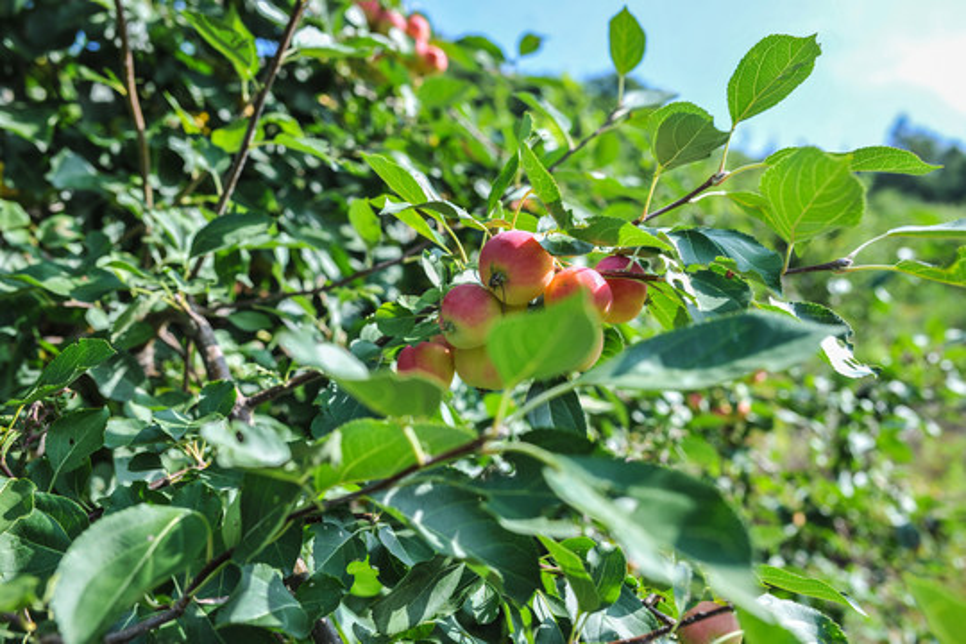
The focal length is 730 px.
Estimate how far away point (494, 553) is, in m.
0.26
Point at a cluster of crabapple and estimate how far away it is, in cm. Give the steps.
Location: (514, 296)
Edge pixels: (399, 353), (635, 262)
Apparent span = √((635 − 399)² + (353 − 262)²) = 253 px
True span ≈ 11.5 cm
Depth = focal length × true span / apparent span = 730 × 11.5 / 253 = 33.2 cm
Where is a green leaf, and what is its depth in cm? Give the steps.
Location: (712, 353)
Edge pixels: (580, 378), (834, 330)
Apparent span = √((834 − 580)² + (378 − 330)²) = 258 px
True span ≈ 8.3 cm
Depth = focal length × true span / apparent span = 730 × 8.3 / 258 = 23.5 cm
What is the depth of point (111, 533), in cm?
23.9
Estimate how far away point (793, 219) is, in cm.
31.9
